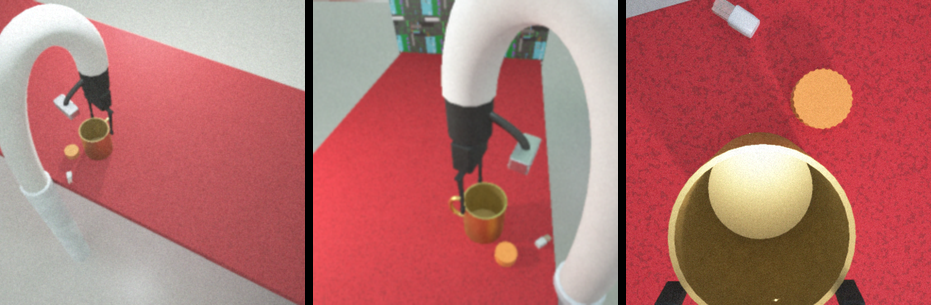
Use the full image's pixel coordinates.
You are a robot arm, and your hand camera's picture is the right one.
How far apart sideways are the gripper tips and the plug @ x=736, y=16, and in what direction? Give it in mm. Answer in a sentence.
With respect to the gripper tips, the lateral displacement of the plug @ x=736, y=16 is 20 millimeters to the left.
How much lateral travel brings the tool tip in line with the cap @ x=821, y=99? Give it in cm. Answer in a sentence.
With respect to the gripper tips, the lateral displacement of the cap @ x=821, y=99 is 4.3 centimeters to the right.
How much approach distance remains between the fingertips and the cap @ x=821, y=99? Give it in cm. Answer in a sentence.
In the pointing direction, the distance still to close between the jaws and the cap @ x=821, y=99 is 7.7 centimeters.
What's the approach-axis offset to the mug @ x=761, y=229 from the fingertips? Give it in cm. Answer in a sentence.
Moving straight along its axis, the tool tip reaches the level of the mug @ x=761, y=229 after 8.9 centimeters.
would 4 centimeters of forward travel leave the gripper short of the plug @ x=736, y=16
Yep.
